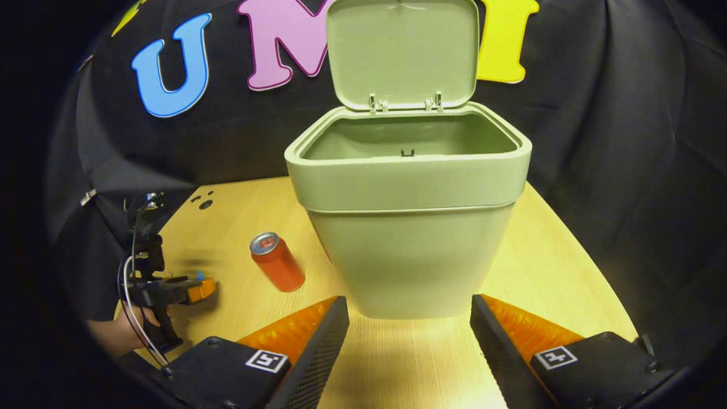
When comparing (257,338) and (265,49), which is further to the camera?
(265,49)

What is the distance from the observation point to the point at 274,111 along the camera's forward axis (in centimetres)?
54.2

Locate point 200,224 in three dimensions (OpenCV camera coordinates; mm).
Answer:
(-502, 71, 618)

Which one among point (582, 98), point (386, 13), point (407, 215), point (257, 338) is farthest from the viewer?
point (582, 98)

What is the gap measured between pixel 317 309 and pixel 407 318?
242 mm

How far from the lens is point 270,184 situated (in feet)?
2.452

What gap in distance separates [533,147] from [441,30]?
0.530 metres

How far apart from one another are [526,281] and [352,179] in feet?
1.173

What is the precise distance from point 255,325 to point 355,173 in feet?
1.235

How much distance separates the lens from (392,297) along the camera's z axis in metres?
0.278

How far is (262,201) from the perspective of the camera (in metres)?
0.673

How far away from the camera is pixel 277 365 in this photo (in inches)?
2.66

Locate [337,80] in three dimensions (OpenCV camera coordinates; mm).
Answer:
(-42, -188, 292)

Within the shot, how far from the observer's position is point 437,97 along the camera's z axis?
287 millimetres

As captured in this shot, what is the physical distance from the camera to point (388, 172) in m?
0.159

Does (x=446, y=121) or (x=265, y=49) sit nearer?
(x=446, y=121)

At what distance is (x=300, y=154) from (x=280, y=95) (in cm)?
41.4

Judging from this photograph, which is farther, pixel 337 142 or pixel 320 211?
pixel 337 142

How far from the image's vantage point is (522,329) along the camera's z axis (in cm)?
8.3

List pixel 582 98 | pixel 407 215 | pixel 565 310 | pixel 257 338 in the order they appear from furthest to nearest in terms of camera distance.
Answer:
pixel 582 98
pixel 565 310
pixel 407 215
pixel 257 338

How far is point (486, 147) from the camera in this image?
244 millimetres

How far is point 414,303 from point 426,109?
29.0 centimetres

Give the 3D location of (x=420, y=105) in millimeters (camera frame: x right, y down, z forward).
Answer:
(73, -153, 299)
